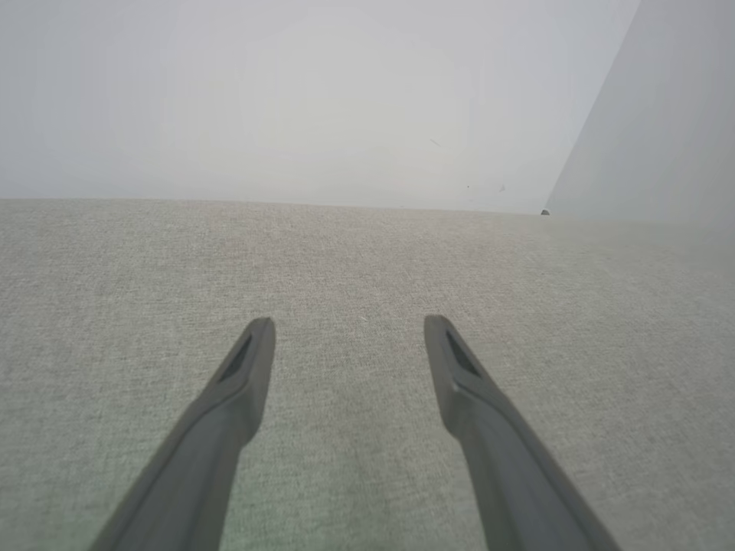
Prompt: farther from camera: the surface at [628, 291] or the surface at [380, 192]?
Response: the surface at [380, 192]

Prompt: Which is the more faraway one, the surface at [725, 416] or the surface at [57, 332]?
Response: the surface at [725, 416]

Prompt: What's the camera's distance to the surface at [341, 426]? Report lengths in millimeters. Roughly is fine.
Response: about 151 mm

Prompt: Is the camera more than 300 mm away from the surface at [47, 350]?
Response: nope

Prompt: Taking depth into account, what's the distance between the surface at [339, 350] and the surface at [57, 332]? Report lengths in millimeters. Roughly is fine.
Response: about 131 mm

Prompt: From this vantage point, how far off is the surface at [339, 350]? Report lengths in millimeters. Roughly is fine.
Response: about 182 mm

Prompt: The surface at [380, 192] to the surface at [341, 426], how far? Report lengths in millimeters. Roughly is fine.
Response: about 468 mm

